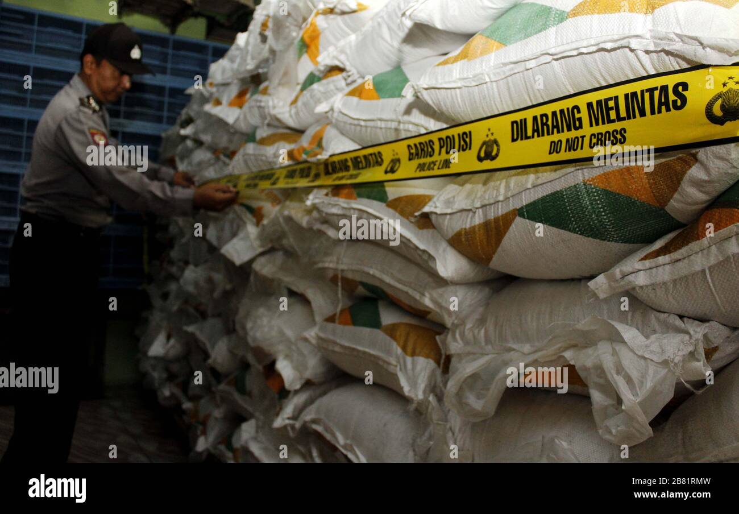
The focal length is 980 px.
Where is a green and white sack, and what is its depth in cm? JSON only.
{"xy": [403, 219], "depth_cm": 267.0}
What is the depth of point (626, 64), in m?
2.11
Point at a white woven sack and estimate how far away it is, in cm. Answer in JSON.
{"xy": [369, 423], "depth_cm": 276.4}
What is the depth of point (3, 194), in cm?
440.3
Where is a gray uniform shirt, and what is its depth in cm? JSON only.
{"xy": [83, 179], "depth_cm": 341.2}
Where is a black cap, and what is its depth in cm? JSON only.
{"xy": [117, 48], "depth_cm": 348.9}
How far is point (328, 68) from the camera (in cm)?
316.7
